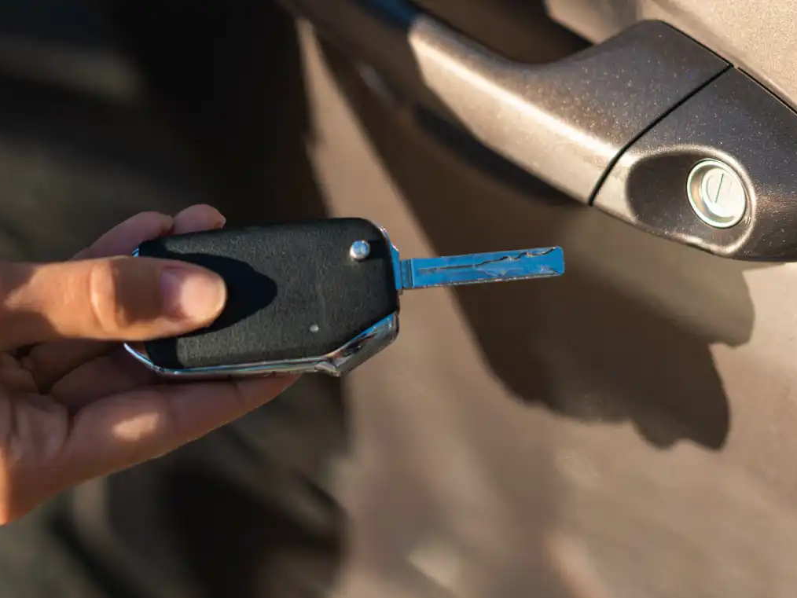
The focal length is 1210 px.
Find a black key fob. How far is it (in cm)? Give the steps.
Location: (310, 295)
Opposite edges: (126, 347), (562, 252)
Size in the image = √((562 - 126)² + (347 - 252)²) = 446 px
Actual size ≈ 11.6 cm
Distance = focal length · actual size / size in the image = 1210 · 11.6 / 446 = 31.5 cm
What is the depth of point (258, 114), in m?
0.40
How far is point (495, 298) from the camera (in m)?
0.37
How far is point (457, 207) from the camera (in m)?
0.37
